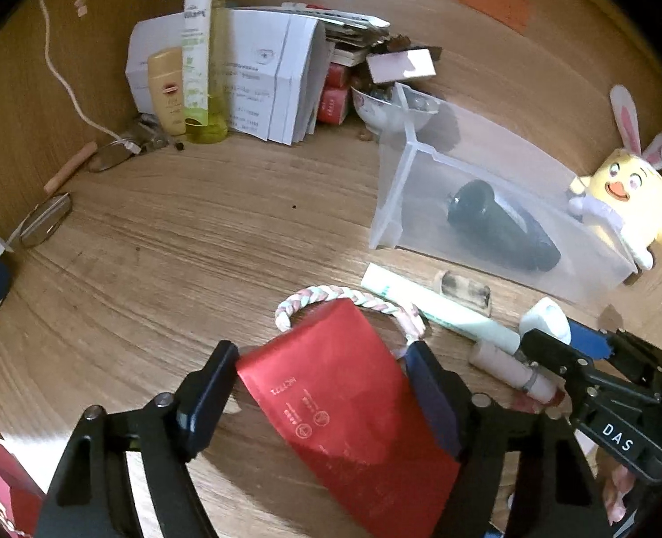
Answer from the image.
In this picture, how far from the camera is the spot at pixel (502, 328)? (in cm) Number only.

13.9

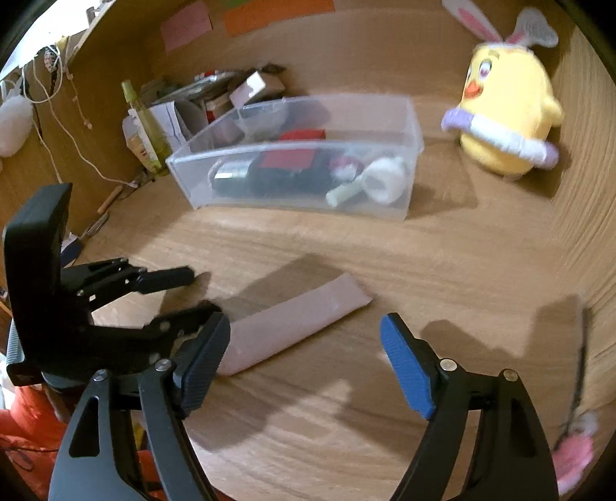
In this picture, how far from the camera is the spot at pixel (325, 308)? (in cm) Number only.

15.6

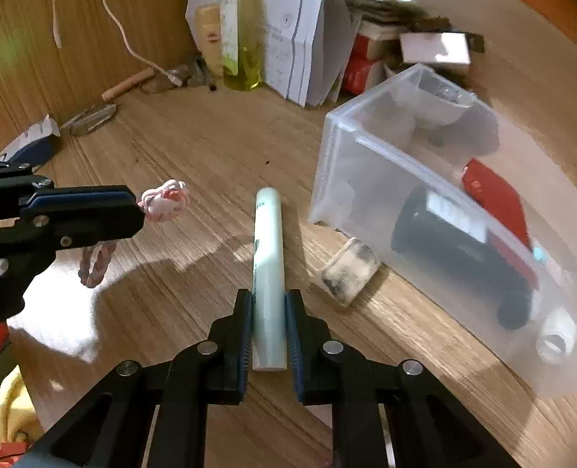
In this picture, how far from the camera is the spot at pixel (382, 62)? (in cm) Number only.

22.5

